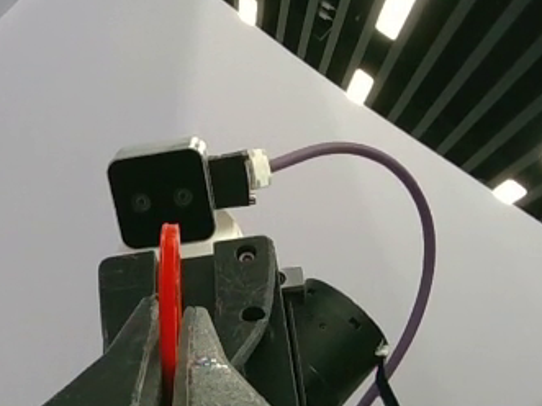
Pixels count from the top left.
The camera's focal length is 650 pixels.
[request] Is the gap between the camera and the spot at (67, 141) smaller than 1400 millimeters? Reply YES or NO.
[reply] YES
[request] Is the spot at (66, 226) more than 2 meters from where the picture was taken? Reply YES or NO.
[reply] NO
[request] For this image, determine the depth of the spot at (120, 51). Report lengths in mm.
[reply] Roughly 1014 millimeters.
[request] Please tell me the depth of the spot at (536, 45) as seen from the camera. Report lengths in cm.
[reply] Looks like 267.3 centimeters.
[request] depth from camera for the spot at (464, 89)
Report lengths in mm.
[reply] Somewhere near 3245 millimeters.
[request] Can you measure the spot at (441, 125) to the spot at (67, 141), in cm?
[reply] Straight line: 291.5 centimeters.
